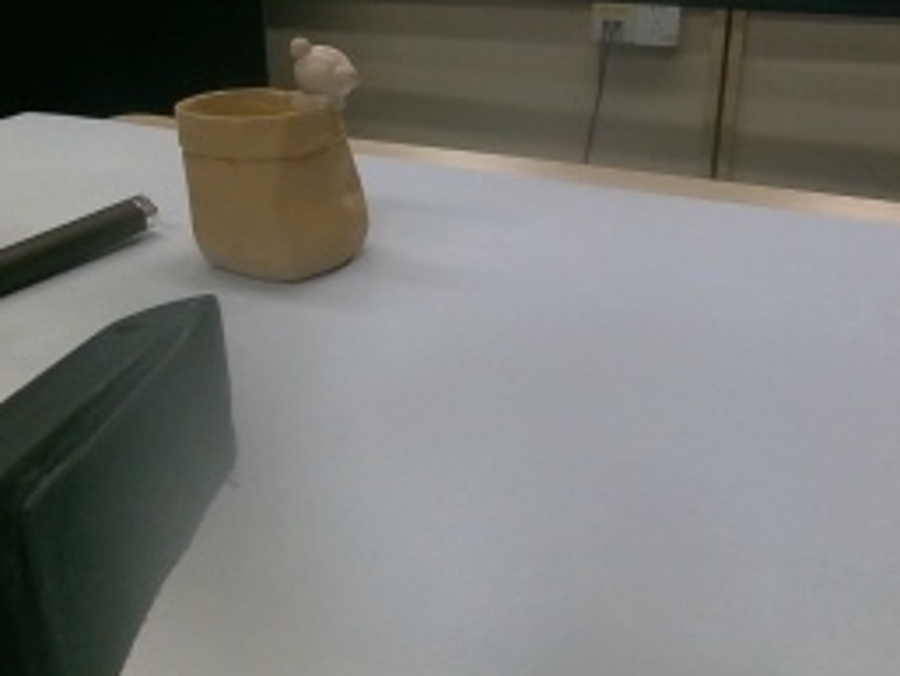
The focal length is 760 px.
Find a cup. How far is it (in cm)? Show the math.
Location: (274, 190)
Edges: (188, 170), (352, 156)
Size in pixels = √((352 − 188)² + (170 − 156)²) = 165 px
True size ≈ 7.4 cm
Distance from the camera = focal length × true size / size in pixels = 760 × 7.4 / 165 = 34.1 cm
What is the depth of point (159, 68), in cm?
139.5
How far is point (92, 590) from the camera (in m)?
0.061
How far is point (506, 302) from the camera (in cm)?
34.0
